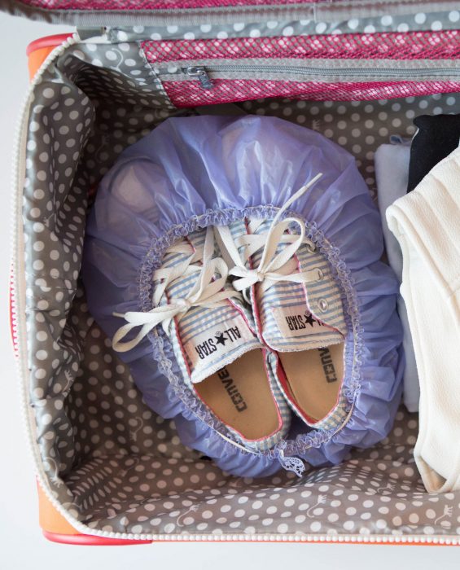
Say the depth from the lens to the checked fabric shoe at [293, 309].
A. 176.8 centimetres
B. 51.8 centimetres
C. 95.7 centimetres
C. 95.7 centimetres

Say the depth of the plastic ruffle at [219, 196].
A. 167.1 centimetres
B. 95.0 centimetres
B. 95.0 centimetres

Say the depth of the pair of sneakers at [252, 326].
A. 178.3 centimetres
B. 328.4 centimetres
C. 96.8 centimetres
C. 96.8 centimetres

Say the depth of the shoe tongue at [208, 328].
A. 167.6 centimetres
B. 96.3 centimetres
B. 96.3 centimetres

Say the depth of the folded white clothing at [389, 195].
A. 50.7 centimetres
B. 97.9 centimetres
B. 97.9 centimetres

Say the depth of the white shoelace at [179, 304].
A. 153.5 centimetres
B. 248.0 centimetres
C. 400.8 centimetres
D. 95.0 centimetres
D. 95.0 centimetres

